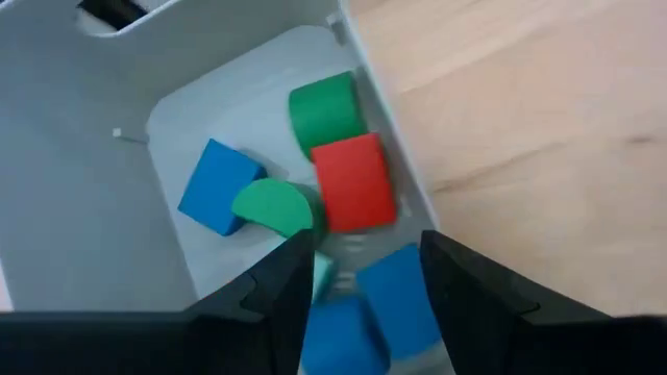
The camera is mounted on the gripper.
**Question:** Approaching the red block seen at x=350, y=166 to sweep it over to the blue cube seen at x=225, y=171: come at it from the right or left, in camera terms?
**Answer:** right

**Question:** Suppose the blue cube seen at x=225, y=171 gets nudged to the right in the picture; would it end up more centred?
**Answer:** yes

